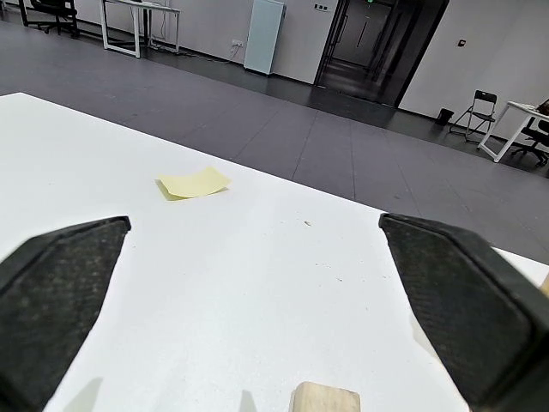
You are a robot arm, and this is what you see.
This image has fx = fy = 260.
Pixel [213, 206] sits 12.7in from the camera.
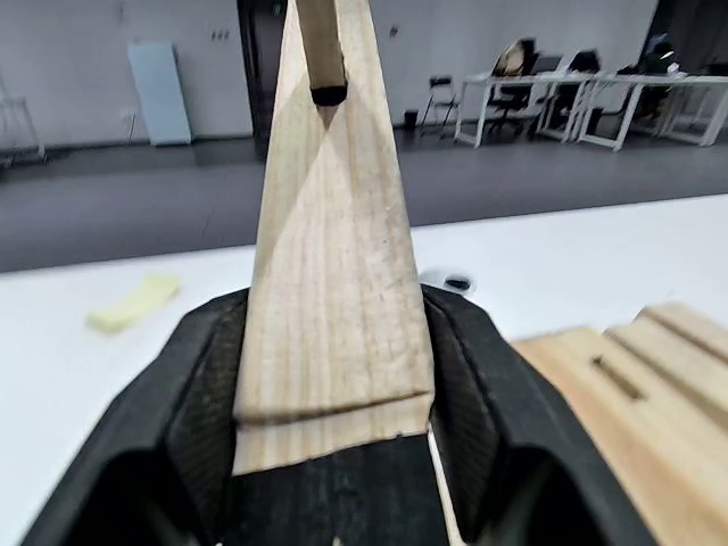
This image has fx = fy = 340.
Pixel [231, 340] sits 2.8in from the camera.
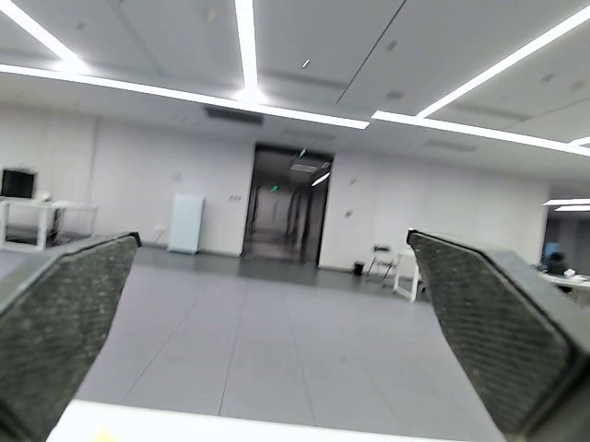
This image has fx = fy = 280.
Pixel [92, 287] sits 3.2in from the camera.
